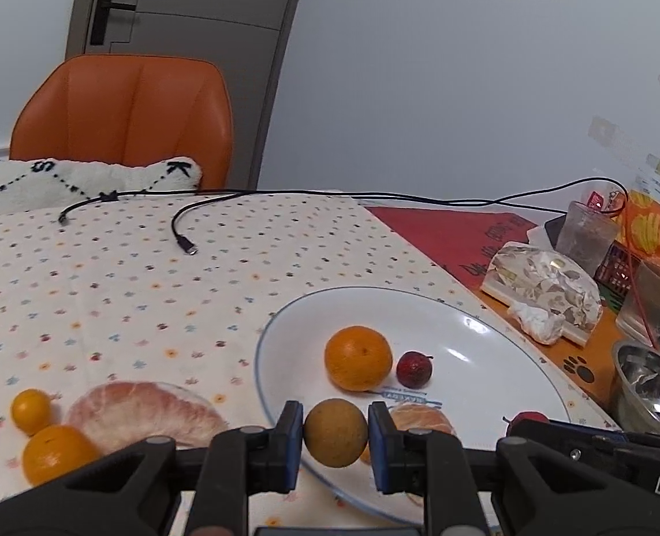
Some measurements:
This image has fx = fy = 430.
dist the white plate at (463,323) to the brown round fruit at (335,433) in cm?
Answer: ~22.1 centimetres
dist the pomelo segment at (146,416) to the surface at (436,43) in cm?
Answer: ~116.5 centimetres
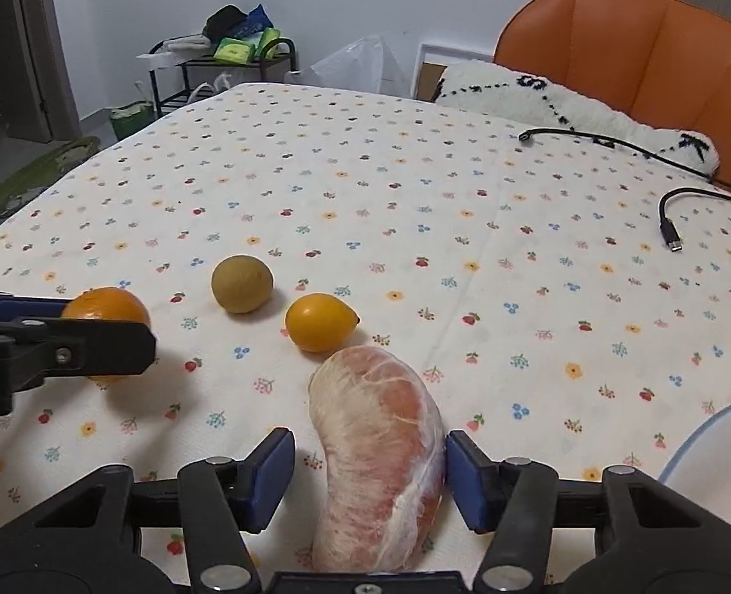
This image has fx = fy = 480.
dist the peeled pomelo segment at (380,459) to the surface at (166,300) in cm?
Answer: ~15.2 centimetres
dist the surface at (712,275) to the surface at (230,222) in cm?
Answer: ~30.2 centimetres
